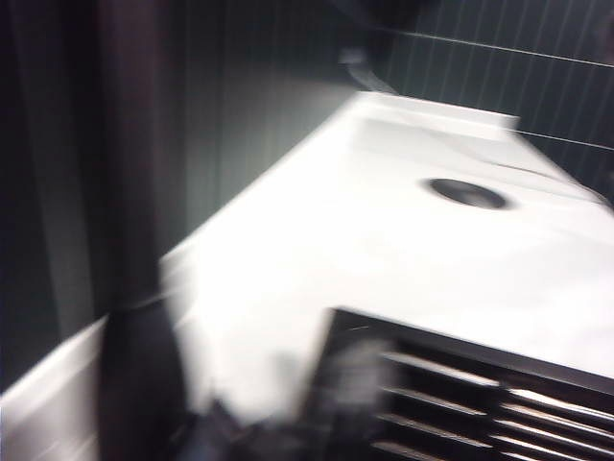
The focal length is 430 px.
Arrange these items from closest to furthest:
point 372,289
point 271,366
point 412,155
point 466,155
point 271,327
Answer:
point 271,366 → point 271,327 → point 372,289 → point 412,155 → point 466,155

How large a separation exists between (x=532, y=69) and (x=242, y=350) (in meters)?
1.774

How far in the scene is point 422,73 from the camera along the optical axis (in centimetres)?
178.4

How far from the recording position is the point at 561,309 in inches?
18.01

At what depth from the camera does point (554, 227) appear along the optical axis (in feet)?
2.260

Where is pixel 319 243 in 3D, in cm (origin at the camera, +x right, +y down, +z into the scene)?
(0.5, 1.4, 51.0)

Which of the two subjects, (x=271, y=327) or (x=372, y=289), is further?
(x=372, y=289)

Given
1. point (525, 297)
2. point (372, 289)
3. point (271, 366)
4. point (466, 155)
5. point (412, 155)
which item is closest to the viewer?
point (271, 366)

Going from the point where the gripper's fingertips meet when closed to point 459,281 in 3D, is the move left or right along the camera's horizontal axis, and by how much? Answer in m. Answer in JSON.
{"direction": "right", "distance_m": 0.167}

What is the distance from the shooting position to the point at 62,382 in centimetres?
19.9

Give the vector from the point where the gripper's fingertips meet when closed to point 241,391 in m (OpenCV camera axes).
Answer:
(-0.039, 0.067, 0.191)

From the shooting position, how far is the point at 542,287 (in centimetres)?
49.7

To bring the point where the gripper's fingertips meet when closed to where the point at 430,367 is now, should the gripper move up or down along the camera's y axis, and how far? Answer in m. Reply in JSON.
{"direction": "down", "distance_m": 0.069}

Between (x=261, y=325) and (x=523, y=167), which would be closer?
(x=261, y=325)

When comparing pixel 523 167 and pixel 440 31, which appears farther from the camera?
pixel 440 31

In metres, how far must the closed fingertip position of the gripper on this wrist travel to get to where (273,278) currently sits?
0.327

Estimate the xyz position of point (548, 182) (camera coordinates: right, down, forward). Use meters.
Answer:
(0.511, -0.107, 0.960)

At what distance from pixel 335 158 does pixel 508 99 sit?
1.299 m

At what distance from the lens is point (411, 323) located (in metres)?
0.390

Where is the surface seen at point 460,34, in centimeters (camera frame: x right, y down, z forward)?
(56.3, -76.9, 170.6)

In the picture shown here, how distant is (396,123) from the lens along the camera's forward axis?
1.311 m

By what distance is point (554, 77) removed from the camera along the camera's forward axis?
1673 millimetres

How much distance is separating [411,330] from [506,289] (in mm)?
163

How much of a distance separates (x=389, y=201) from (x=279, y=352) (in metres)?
0.417

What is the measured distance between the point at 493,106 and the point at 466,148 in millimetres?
710

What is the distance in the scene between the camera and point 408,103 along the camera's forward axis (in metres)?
1.604

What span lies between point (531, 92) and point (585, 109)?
0.208 metres
